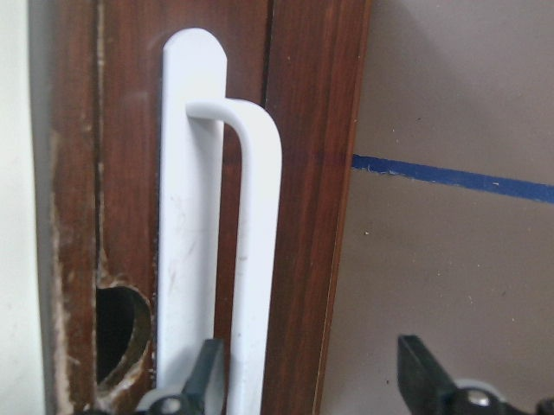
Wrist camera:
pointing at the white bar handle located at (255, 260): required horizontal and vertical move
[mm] left 19 millimeters, up 44 millimeters
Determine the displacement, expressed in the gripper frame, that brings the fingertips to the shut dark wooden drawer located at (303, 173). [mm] right 1 millimeter, up 71 millimeters, forward 70 millimeters
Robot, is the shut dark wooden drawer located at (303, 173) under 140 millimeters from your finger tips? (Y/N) Y
